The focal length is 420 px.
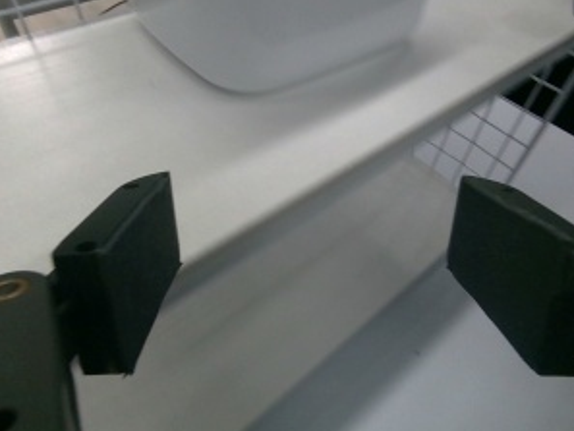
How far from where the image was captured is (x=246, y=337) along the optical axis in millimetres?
298

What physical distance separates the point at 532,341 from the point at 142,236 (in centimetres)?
7.8

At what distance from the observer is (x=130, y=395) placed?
0.880 ft

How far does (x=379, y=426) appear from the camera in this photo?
278 millimetres

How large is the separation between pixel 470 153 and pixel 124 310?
1.482 ft

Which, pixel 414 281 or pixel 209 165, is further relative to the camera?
pixel 414 281

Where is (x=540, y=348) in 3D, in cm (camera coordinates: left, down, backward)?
(-4.8, 2.5, -7.9)

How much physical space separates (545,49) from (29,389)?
26.9 cm

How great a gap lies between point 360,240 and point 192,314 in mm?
150

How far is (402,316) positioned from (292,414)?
0.375 feet

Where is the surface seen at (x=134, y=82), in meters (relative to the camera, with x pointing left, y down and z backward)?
(0.077, -0.067, -0.209)

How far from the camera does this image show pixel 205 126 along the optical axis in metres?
0.183

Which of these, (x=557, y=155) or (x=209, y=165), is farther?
(x=557, y=155)

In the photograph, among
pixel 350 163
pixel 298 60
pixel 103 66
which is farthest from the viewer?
pixel 103 66

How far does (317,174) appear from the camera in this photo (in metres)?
0.159

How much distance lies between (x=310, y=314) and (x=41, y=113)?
214 mm

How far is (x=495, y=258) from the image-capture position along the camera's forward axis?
9.2 cm

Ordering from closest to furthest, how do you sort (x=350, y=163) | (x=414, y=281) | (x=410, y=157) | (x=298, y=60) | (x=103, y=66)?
(x=350, y=163)
(x=298, y=60)
(x=103, y=66)
(x=414, y=281)
(x=410, y=157)

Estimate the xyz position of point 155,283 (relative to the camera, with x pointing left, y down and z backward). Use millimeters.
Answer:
(28, 14, -89)

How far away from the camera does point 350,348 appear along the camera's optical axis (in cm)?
31.1

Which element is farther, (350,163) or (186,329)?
(186,329)

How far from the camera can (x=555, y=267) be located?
0.246 ft

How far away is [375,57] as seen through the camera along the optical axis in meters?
0.219
